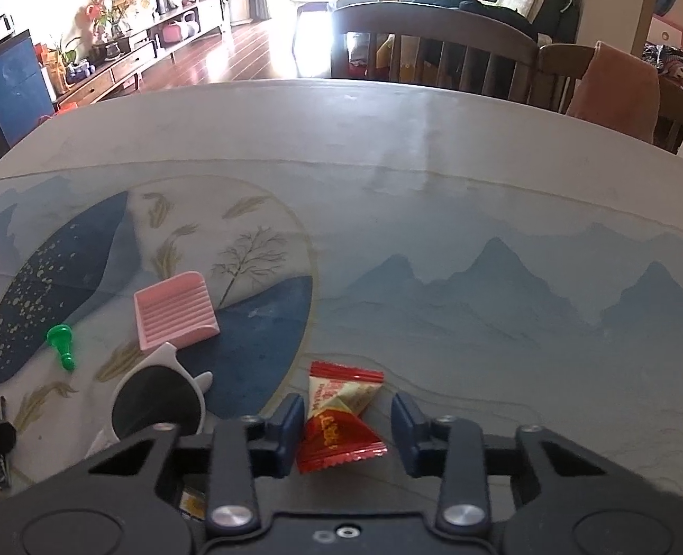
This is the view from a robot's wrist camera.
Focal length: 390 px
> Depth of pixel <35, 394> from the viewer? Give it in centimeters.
16.9cm
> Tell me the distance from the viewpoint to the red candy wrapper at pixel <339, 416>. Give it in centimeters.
14.3cm
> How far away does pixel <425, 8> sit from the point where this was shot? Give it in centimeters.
67.8cm
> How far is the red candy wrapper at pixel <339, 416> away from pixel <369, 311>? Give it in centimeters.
7.0cm
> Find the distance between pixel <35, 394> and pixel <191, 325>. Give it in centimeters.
11.0cm
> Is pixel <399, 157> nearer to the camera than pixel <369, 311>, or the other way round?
Pixel <369, 311>
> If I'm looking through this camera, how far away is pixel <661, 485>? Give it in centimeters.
12.5cm
